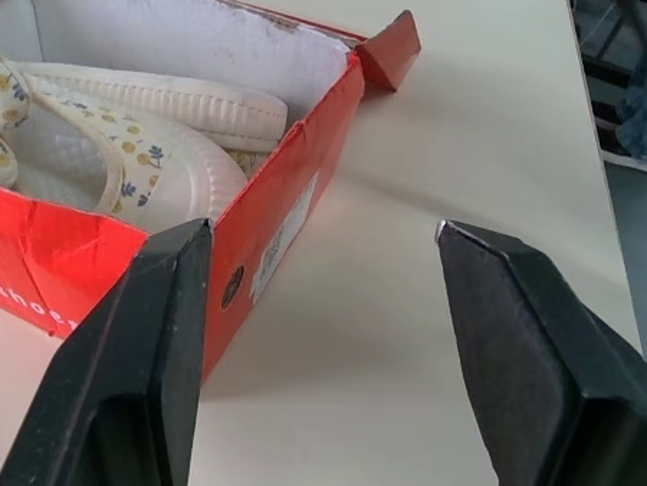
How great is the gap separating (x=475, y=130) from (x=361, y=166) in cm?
9.7

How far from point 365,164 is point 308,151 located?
102 mm

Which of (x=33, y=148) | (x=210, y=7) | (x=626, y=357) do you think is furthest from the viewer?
(x=210, y=7)

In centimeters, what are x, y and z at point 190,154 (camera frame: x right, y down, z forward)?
(-5.3, -3.6, 22.2)

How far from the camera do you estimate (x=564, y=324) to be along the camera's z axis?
0.07 m

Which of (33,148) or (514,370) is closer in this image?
(514,370)

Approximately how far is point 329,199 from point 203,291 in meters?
0.21

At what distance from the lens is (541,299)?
2.90 inches

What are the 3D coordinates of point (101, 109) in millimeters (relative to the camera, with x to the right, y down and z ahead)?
(-91, -54, 222)

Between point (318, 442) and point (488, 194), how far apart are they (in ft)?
0.61

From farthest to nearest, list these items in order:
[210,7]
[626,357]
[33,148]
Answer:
1. [210,7]
2. [33,148]
3. [626,357]

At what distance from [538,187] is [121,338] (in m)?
0.32

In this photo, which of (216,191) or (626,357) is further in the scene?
(216,191)

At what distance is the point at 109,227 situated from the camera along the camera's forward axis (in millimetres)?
153

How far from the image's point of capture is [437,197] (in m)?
0.32

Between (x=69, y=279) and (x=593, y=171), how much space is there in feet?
1.04

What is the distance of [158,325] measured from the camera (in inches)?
2.62

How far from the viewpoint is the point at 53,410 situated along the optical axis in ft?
0.20

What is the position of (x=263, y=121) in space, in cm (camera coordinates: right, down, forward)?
(-2.8, -5.8, 26.5)

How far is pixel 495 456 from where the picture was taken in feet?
0.27

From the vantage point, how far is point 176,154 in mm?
220

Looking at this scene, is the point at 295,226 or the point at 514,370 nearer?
the point at 514,370

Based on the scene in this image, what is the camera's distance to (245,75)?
29.5cm
